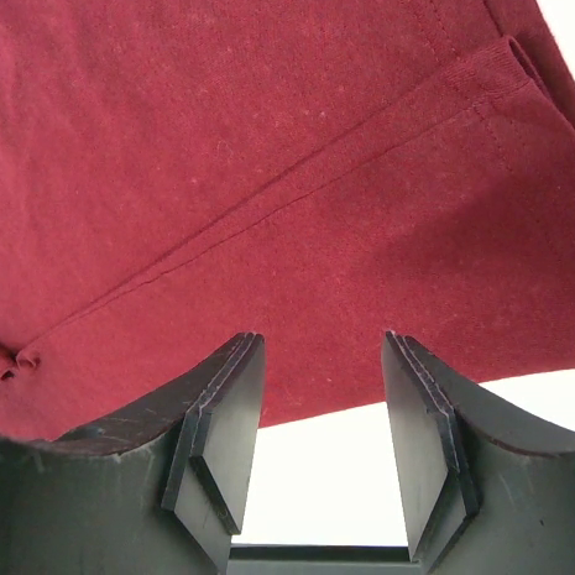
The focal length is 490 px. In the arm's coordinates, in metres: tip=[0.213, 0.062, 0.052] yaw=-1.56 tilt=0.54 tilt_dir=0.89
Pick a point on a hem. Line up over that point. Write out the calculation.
Hem: pixel (502, 77)
Going straight down, the gripper lands at: (370, 265)
Gap right in the picture ≈ 0.037 m
Gap up in the picture ≈ 0.071 m
Picture right, in the arm's axes = (cos(yaw), sin(yaw)) = (cos(-1.56), sin(-1.56)) = (0.011, -1.000)
Picture up, in the arm's axes = (-sin(yaw), cos(yaw)) = (1.000, 0.011)
Move = gap right · picture right + gap up · picture up = 0.037 · (0.011, -1.000) + 0.071 · (1.000, 0.011) = (0.071, -0.036) m
New position = tip + move = (0.213, 0.062) + (0.071, -0.036) = (0.284, 0.026) m
Distance to move = √(0.071² + (-0.036)²) = 0.080 m
Lined up to begin with (within 0.02 m)? 0.080 ≥ 0.02, so no
